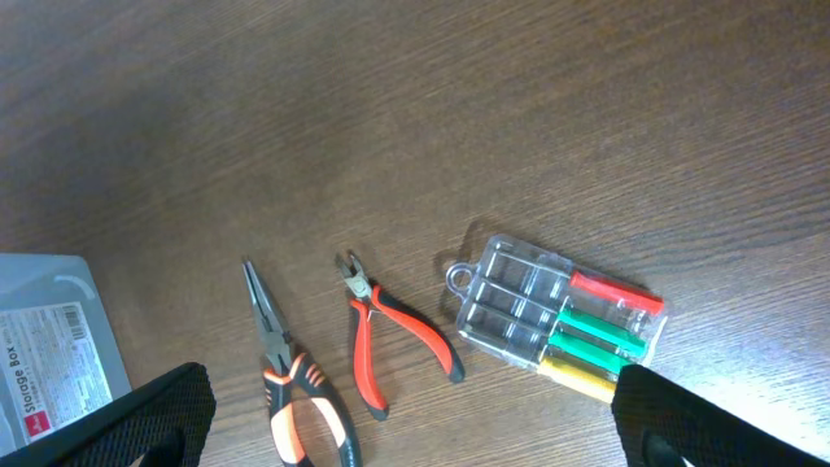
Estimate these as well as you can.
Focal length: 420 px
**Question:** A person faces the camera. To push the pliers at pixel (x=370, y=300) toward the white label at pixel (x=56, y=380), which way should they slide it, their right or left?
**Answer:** right

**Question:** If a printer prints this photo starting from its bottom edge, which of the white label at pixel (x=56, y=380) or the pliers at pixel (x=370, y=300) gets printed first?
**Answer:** the white label

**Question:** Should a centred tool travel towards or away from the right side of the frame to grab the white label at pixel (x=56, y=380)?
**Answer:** away from

